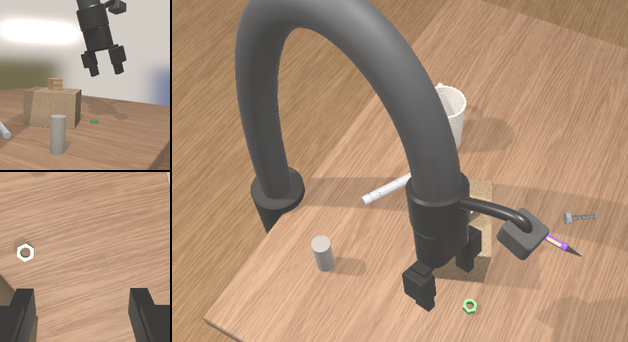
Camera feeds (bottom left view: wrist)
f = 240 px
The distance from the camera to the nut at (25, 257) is 28.9 cm.
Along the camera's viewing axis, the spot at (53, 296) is 31.2 cm out.
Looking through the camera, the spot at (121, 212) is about 30.9 cm away.
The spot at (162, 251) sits 32.7 cm from the camera.
